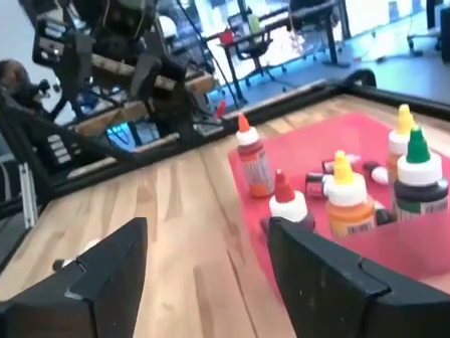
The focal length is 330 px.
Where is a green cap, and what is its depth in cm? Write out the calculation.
Pixel: (418, 156)
Edge pixels: (412, 129), (419, 163)
Apparent size = √((419 - 412)² + (163 - 129)²) = 35 px
Actual size ≈ 2.6 cm
Depth = focal length · actual size / apparent size = 330 · 2.6 / 35 = 24.5 cm
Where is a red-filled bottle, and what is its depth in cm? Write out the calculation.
Pixel: (252, 156)
Edge pixels: (241, 114), (264, 196)
Apparent size = √((264 - 241)² + (196 - 114)²) = 85 px
Actual size ≈ 11.7 cm
Depth = focal length · actual size / apparent size = 330 · 11.7 / 85 = 45.4 cm
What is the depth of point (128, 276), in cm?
7.9
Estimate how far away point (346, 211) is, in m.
0.243
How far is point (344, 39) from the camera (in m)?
4.100
